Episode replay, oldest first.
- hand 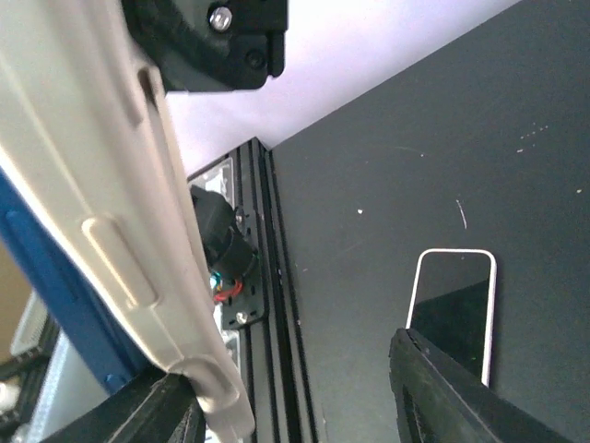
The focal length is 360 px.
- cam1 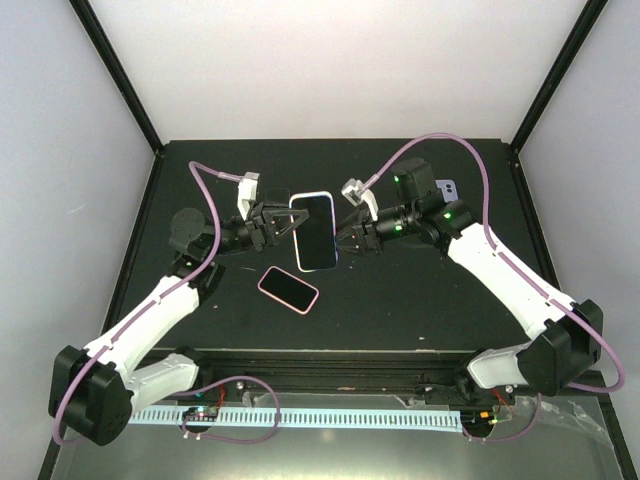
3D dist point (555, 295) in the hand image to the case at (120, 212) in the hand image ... 379 millimeters.
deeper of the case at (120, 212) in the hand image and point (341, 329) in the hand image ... Point (341, 329) in the hand image.
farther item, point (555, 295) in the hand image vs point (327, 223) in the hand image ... Point (327, 223) in the hand image.
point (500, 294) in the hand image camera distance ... 344 millimeters.
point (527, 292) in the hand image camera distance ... 332 millimeters.
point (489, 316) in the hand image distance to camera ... 328 millimeters.
